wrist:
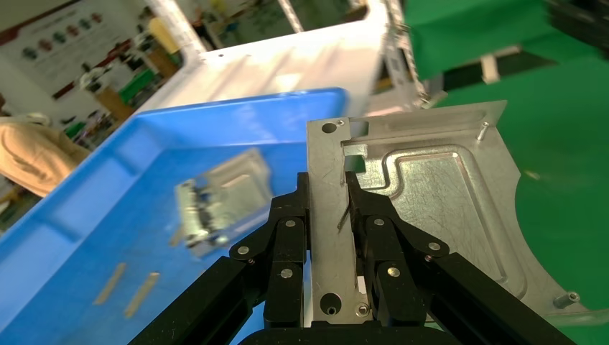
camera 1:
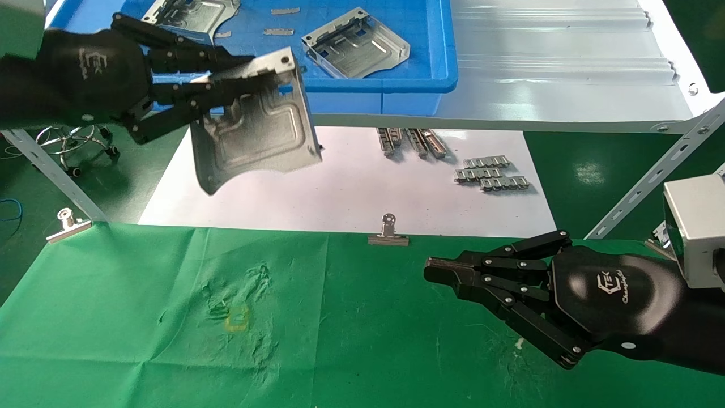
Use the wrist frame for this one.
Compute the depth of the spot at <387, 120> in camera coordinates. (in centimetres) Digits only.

20

